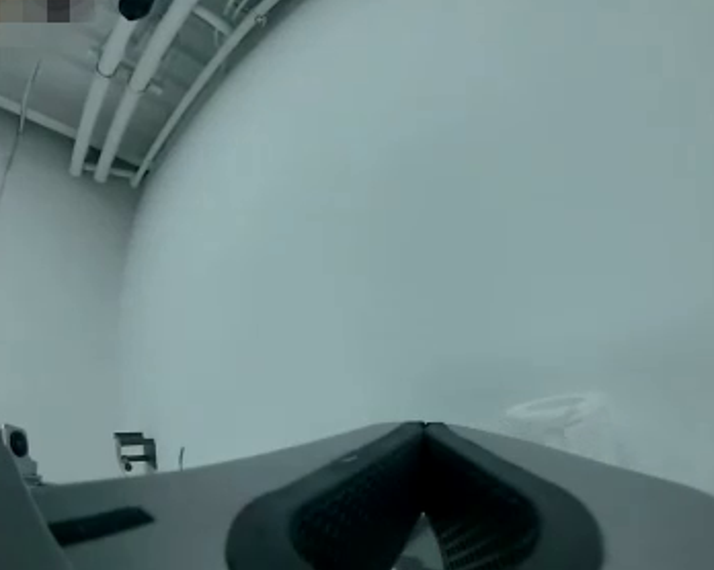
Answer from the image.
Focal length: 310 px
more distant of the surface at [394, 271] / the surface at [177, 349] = surface at [177, 349]
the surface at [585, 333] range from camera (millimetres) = 205
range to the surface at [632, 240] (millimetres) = 188
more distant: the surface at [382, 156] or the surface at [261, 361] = surface at [261, 361]
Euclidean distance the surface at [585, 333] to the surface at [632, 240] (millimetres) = 89
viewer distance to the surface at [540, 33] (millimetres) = 275
